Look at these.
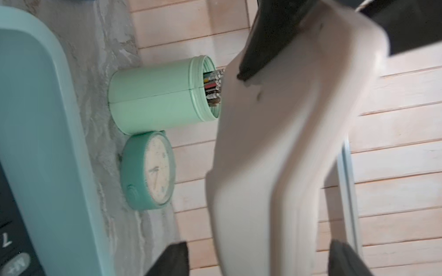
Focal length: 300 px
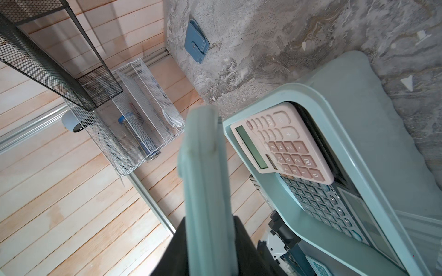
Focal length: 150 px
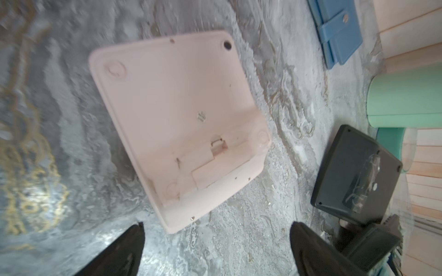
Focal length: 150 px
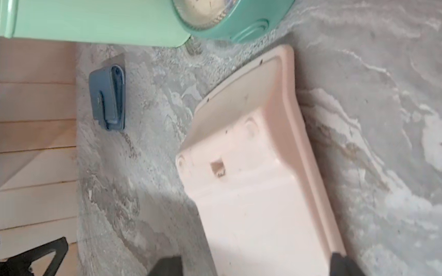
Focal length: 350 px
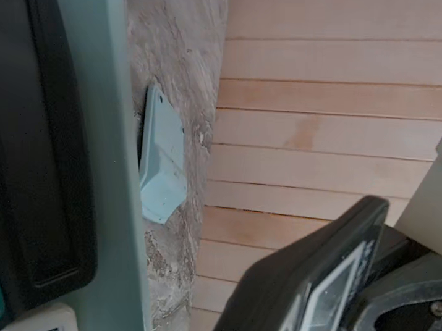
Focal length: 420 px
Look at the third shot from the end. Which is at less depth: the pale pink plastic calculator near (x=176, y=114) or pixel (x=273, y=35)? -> The pale pink plastic calculator near (x=176, y=114).
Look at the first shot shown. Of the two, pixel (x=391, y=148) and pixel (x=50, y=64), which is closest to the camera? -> Pixel (x=50, y=64).
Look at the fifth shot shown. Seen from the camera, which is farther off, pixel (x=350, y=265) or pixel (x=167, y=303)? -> Pixel (x=167, y=303).
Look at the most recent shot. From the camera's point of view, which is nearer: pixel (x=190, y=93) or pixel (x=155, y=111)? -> Pixel (x=155, y=111).
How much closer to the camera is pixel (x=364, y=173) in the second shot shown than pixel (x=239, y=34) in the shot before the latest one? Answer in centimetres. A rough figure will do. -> 8 cm.
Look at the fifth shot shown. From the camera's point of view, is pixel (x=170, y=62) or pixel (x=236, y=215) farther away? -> Pixel (x=236, y=215).
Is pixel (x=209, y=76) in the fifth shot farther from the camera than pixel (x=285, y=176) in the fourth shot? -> Yep.
